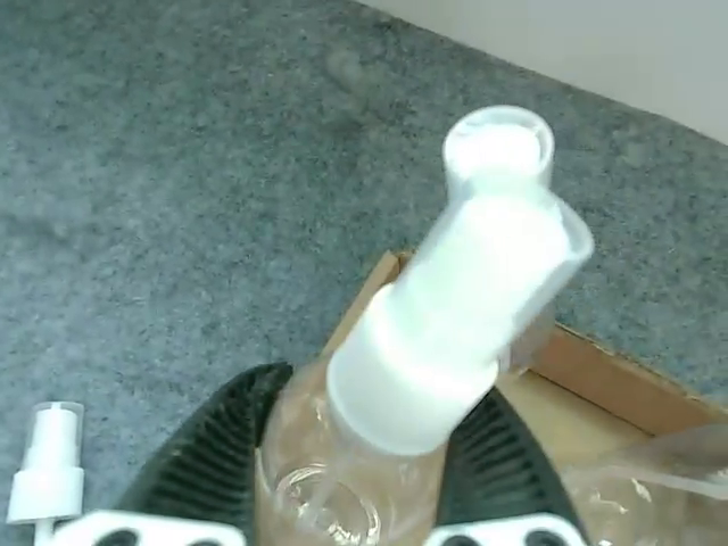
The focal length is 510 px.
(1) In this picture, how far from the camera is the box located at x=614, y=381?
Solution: approximately 186mm
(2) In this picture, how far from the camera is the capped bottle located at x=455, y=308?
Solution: approximately 80mm
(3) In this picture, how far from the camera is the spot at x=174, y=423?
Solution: approximately 203mm
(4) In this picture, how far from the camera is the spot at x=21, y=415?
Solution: approximately 203mm
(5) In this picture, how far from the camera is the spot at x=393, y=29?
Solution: approximately 285mm
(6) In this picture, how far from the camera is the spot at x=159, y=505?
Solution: approximately 78mm
